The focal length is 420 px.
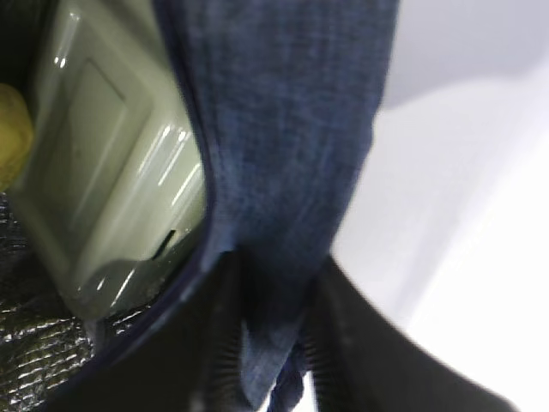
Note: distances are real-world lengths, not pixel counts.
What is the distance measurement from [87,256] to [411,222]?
0.450ft

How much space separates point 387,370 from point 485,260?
0.388ft

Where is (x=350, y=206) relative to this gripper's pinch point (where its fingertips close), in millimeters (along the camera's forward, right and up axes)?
(68, 34, 18)

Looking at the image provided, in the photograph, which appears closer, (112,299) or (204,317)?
(204,317)

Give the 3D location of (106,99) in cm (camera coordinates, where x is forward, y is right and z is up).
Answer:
(15.5, -6.2, 3.3)

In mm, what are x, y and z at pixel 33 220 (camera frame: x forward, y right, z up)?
(197, -113, -14)

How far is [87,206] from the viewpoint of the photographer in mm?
173

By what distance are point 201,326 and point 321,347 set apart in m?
0.029

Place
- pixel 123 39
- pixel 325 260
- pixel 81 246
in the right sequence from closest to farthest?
pixel 325 260 < pixel 123 39 < pixel 81 246

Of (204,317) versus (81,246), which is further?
(81,246)

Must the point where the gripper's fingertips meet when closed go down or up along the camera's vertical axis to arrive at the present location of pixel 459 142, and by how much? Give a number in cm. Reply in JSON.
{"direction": "up", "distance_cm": 4.4}

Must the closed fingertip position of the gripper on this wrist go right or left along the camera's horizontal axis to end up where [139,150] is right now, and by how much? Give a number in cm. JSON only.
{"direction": "left", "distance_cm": 4.8}

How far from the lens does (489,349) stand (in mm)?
171

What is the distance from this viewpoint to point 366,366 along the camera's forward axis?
0.067m

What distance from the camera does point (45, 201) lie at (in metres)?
0.188

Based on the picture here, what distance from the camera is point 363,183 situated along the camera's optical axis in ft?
0.605

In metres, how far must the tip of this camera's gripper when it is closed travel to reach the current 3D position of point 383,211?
0.079

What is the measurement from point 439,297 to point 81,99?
0.164m

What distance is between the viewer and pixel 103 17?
15.0 centimetres

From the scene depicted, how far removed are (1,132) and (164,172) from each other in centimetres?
7.1

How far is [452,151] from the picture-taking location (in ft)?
0.535

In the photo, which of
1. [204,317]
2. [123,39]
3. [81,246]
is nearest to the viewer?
[204,317]

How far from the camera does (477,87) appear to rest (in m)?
0.155

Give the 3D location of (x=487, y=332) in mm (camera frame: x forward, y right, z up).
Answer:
(170, 85, -57)

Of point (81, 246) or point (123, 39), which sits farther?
point (81, 246)

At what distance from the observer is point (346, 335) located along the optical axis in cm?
7.7

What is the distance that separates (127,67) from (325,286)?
10.3 cm
